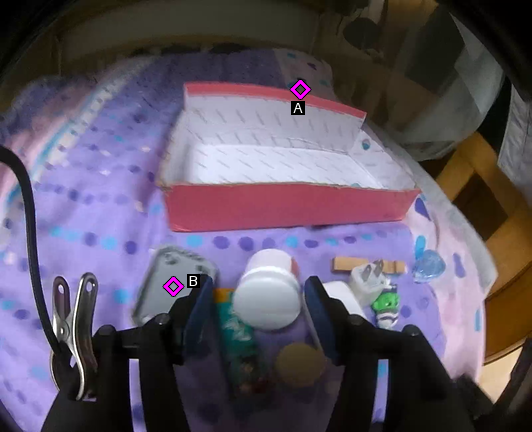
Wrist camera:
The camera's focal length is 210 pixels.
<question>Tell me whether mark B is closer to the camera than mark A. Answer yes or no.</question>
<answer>yes</answer>
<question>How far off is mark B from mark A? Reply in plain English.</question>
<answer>It comes to 25.8 in.</answer>
